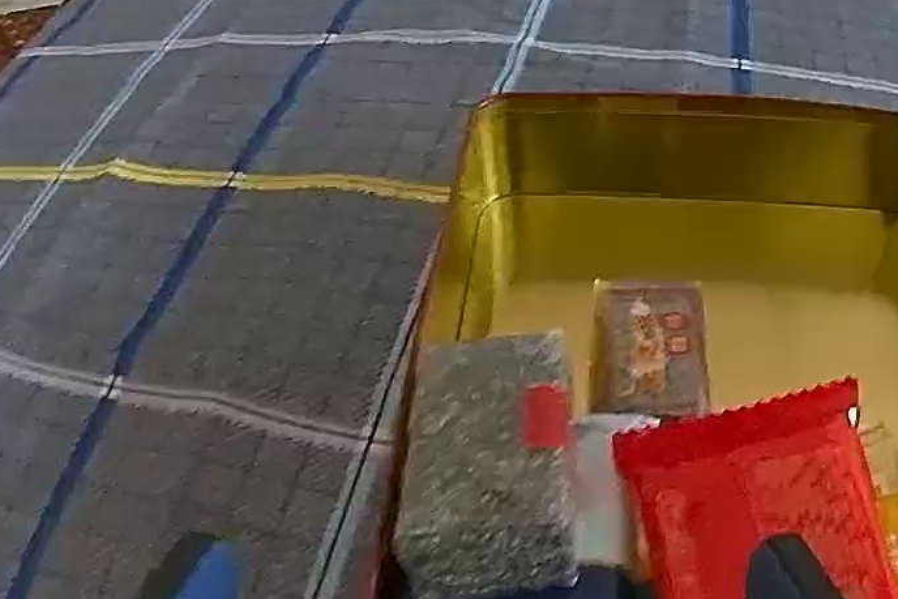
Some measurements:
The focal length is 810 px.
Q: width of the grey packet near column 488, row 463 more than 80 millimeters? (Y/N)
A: N.
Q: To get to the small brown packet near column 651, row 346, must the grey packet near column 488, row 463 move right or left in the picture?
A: right
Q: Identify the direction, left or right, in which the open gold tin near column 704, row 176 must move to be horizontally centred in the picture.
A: left
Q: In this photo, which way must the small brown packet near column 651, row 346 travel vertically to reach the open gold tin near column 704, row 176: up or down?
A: up
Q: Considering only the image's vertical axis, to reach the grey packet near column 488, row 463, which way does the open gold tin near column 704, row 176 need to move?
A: down
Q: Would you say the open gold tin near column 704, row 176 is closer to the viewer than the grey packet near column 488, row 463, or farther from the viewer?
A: farther
